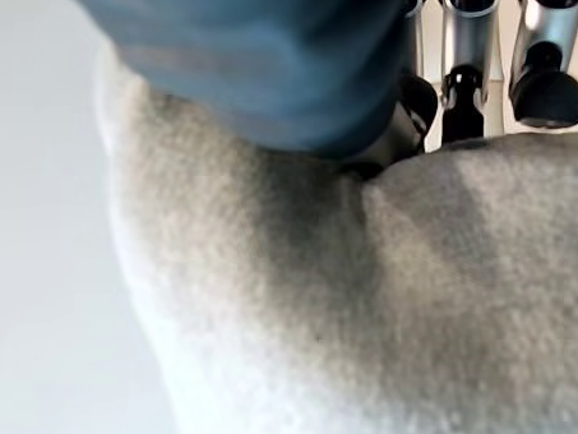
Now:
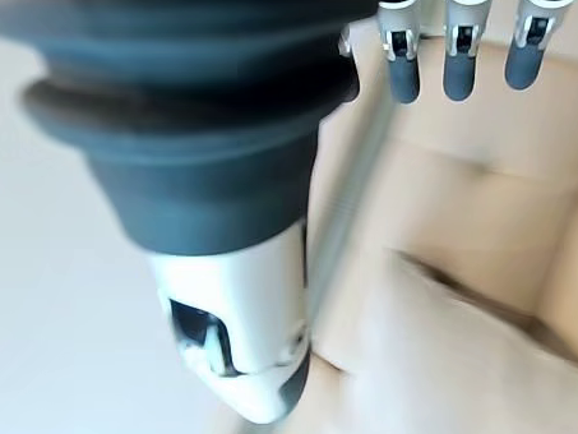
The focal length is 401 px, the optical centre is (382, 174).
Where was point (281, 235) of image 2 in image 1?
on the gripper
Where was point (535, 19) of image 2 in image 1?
on the gripper
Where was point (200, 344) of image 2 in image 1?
moved
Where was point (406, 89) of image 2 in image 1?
moved
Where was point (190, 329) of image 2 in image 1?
on the gripper
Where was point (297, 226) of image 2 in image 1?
on the gripper
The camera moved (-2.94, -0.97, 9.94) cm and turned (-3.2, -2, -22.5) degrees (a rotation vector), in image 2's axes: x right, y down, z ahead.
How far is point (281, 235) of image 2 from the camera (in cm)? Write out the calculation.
Match in image 1: it moves with the camera, so can't triangulate
Depth by eye ≈ 6.3 cm
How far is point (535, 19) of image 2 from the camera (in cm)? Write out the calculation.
Match in image 1: it moves with the camera, so can't triangulate
Depth by eye ≈ 14.9 cm
